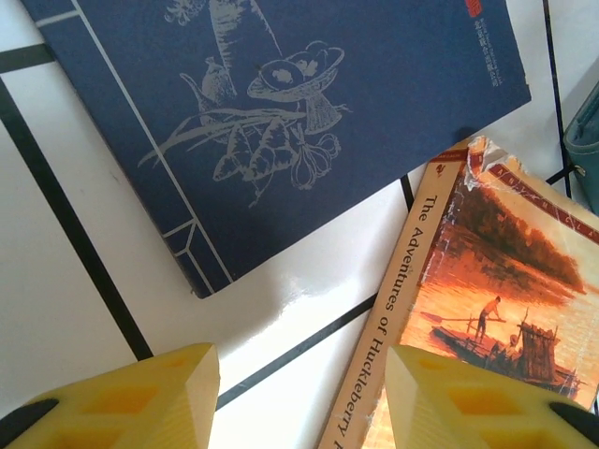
Report the depth difference of pixel 565,339 with respect to pixel 104,167. Answer in meters. Something like 0.067m.
Which is nearer to the camera, would you say: pixel 361,137 or pixel 195,385? That would be pixel 195,385.
i need the depth for pixel 241,36
Answer in meters. About 0.090m.
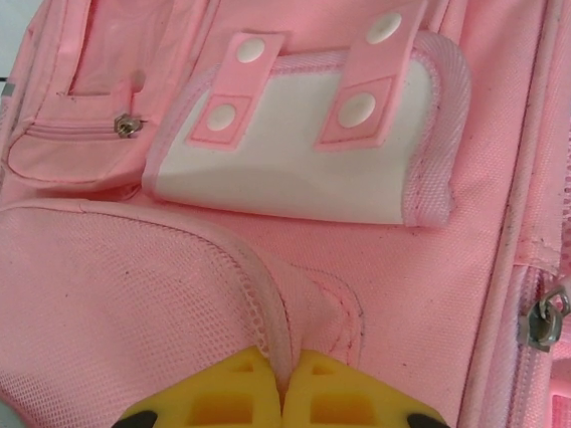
Report the depth difference of pixel 3,64 with respect to pixel 352,283. Answer in meters. Something like 0.197m.
Which is nearer to the camera, would you say: pixel 253,383 or pixel 520,414? That would be pixel 253,383.
i need the depth for pixel 406,317
Answer in meters. About 0.122m.
